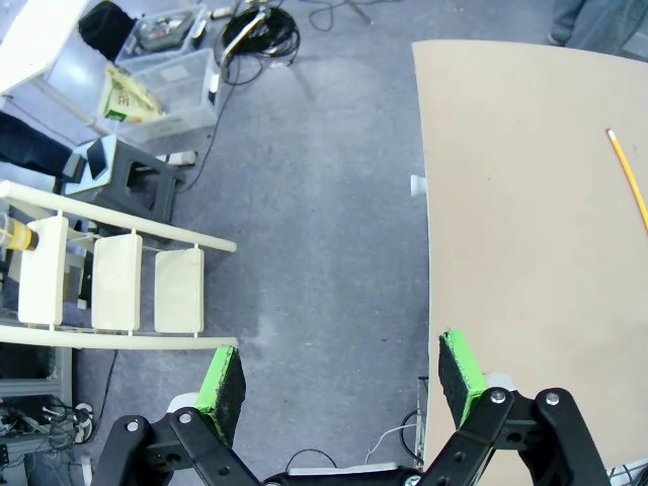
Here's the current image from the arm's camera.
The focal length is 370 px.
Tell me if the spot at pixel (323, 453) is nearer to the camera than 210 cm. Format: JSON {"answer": true}
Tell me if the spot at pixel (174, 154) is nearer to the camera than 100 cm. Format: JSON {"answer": false}
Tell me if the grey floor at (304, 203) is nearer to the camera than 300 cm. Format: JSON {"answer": true}
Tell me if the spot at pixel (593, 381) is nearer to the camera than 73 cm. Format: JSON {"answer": true}
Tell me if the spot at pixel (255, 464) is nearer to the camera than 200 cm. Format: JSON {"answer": true}
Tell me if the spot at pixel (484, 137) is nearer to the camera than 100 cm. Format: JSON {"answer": true}
